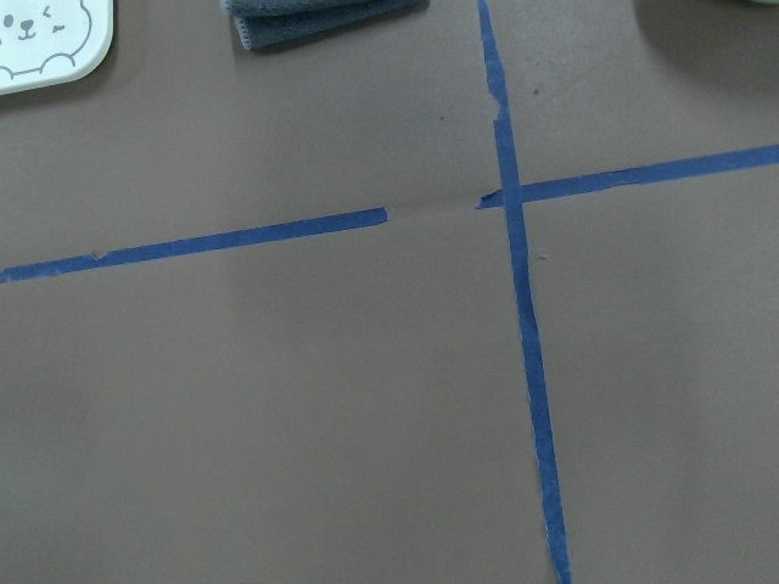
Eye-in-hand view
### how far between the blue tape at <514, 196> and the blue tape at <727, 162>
About 11.1 cm apart.

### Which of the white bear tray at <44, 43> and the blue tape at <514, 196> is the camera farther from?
Farther: the white bear tray

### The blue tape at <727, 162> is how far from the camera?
Somewhere near 29.7 cm.

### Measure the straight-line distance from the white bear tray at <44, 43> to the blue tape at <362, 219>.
They're about 26.2 cm apart.

